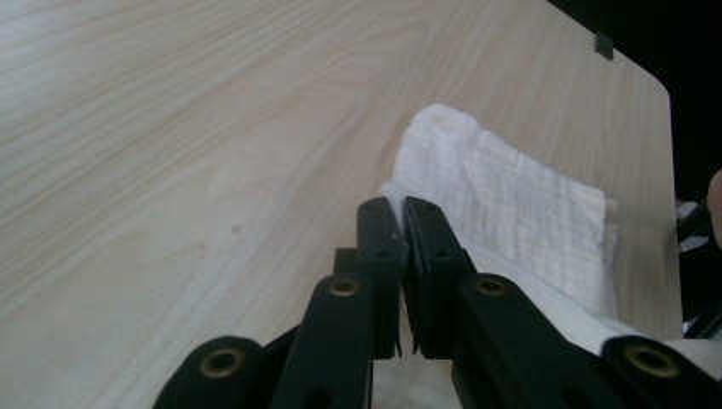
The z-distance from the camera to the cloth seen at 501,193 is 21.5 cm.
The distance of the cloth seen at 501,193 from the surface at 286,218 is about 12.6 cm.
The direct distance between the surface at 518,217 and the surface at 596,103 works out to 18.9 cm.
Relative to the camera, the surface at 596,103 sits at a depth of 32.3 cm.
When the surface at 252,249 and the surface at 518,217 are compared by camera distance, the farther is the surface at 518,217.
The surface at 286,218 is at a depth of 16.4 cm.
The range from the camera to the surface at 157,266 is 13.6 cm.
